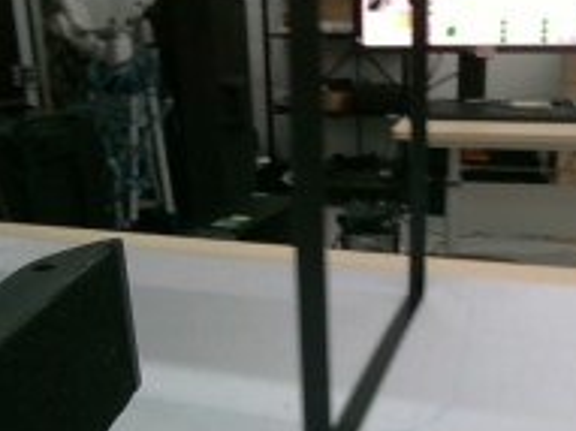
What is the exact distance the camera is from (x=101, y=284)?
0.088m

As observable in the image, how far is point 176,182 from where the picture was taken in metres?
2.697

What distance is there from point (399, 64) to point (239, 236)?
6.142 ft

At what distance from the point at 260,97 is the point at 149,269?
2945 millimetres

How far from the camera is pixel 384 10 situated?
64.57 inches

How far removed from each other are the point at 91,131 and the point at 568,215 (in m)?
1.523

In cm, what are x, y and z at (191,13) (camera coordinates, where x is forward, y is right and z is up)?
(249.4, -34.2, 74.2)

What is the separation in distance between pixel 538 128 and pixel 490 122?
12.3 cm

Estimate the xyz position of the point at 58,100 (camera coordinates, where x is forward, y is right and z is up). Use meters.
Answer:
(2.647, -0.851, 0.434)

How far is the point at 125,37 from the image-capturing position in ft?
8.264

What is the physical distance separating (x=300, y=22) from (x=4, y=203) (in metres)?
1.821

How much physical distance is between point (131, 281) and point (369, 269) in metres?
0.171

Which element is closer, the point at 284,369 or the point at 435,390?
the point at 435,390

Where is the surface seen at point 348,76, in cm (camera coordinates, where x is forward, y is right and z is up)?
(338.7, 32.0, 71.6)

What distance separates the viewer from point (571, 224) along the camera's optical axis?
168.6 centimetres

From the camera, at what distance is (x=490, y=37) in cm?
157.0

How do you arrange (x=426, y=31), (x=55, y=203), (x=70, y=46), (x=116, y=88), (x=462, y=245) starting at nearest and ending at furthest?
(x=426, y=31)
(x=462, y=245)
(x=55, y=203)
(x=116, y=88)
(x=70, y=46)

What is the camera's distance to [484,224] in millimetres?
1768

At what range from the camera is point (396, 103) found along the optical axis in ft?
10.198

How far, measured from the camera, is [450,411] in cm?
30.2

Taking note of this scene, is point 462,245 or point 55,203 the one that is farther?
point 55,203

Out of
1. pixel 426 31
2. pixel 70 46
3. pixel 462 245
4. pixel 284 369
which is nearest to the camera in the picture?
pixel 284 369

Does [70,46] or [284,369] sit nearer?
[284,369]
